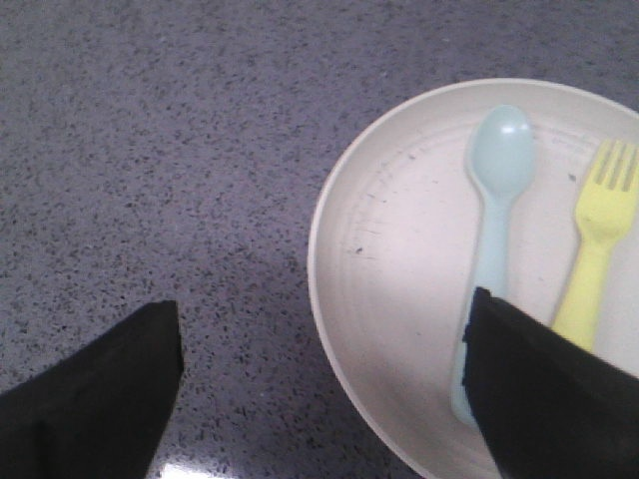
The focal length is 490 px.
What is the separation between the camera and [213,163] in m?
0.274

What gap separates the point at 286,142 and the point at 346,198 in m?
0.056

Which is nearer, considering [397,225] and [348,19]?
[397,225]

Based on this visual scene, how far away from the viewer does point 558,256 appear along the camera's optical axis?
0.800 ft

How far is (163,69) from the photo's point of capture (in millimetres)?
303

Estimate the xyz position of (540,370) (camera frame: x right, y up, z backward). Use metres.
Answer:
(0.038, -0.027, -0.086)

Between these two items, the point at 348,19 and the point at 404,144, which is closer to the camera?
the point at 404,144

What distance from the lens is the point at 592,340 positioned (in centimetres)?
22.1

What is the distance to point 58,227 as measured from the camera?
0.264 m

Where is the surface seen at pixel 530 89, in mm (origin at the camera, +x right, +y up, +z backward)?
(109, 67, -256)

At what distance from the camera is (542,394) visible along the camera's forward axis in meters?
0.085

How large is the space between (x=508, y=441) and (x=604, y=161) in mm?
206

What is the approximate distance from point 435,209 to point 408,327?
6.4 centimetres

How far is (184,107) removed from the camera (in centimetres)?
29.1

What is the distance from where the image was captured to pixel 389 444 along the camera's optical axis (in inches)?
7.29

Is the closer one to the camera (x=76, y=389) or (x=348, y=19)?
(x=76, y=389)

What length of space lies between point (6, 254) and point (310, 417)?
7.04 inches
